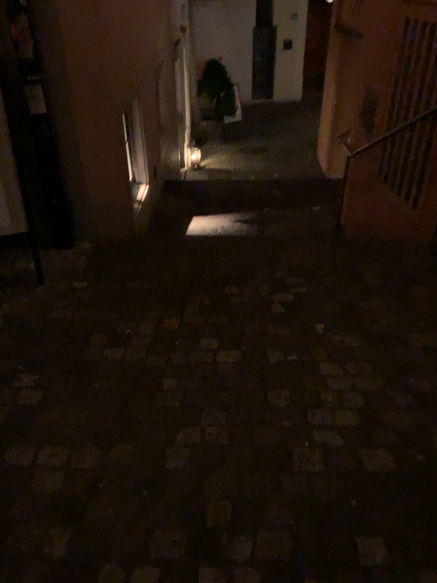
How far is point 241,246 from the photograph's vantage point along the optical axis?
3.18m

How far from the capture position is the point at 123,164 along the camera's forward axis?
3.81 meters

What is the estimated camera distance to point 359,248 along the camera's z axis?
3.15 m

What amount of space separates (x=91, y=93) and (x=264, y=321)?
184cm

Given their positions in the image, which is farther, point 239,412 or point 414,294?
point 414,294

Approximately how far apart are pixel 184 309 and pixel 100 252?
979 millimetres

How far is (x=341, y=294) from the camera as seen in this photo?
2580 millimetres

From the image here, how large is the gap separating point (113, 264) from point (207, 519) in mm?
1902

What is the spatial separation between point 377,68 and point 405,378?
2.91 meters

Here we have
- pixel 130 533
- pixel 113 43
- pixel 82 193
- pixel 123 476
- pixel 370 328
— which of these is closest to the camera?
pixel 130 533

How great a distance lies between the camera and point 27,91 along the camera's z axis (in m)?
2.49

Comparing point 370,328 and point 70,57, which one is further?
point 70,57

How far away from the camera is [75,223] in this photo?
3.09 m

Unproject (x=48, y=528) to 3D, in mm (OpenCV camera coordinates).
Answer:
(-476, 681, 1347)

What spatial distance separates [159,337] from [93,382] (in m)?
0.40

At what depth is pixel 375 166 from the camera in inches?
156

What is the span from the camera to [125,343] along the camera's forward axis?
7.13 ft

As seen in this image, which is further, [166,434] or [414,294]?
[414,294]

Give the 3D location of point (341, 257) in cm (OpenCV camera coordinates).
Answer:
(77, -17, 300)

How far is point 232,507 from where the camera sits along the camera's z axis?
1.40m

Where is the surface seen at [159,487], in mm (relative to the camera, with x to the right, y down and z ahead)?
(-178, 617, 1469)

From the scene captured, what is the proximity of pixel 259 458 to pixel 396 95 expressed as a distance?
2997 mm

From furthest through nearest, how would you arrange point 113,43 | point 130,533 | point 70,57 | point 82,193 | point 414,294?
point 113,43, point 82,193, point 70,57, point 414,294, point 130,533
